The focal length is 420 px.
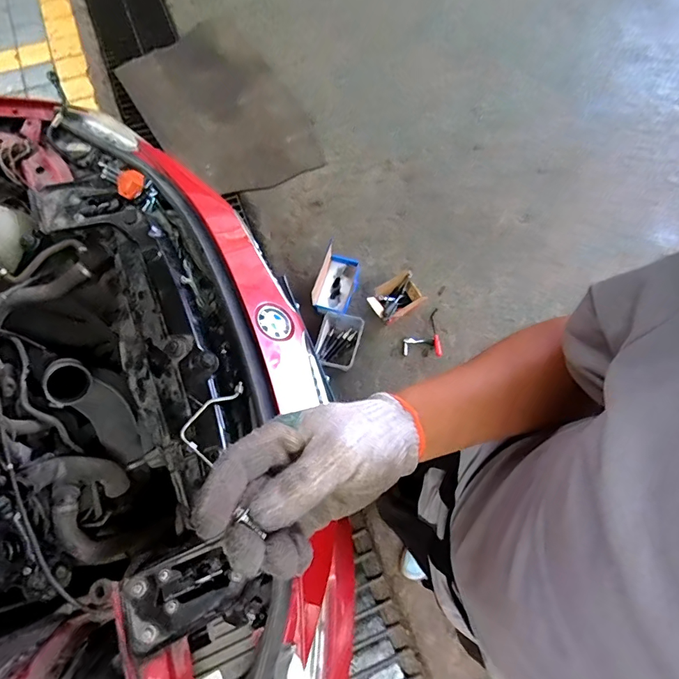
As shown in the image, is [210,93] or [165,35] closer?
[210,93]

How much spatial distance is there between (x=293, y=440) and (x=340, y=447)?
0.035 m

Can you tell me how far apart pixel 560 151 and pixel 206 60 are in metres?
1.411

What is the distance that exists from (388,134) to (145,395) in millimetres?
1308

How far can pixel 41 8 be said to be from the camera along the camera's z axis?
181.2 cm

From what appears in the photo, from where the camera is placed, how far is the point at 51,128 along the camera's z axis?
0.977 m

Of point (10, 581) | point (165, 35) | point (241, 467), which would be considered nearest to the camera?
point (241, 467)

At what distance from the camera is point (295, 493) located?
0.256m

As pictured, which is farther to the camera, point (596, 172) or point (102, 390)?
point (596, 172)

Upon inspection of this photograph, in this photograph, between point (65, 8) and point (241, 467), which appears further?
point (65, 8)

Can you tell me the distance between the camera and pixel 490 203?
1.603 m

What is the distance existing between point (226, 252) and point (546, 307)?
1.157 m

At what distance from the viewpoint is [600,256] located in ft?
4.908

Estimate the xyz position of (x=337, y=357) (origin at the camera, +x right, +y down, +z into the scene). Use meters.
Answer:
(-0.009, 0.064, 1.506)

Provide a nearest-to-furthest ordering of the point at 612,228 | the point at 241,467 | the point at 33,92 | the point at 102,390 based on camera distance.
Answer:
the point at 241,467 < the point at 102,390 < the point at 612,228 < the point at 33,92

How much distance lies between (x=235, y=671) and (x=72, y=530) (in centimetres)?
42.0

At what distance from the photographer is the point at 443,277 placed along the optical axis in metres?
1.574

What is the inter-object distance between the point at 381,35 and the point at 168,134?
95.9 centimetres

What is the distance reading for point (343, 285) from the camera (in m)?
1.539

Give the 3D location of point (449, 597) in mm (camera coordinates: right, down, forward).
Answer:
(130, 306, 499)

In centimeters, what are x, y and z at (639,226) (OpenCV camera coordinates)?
(107.4, -40.3, 150.7)

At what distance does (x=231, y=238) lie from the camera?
37.07 inches

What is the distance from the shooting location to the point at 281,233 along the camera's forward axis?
165.6cm
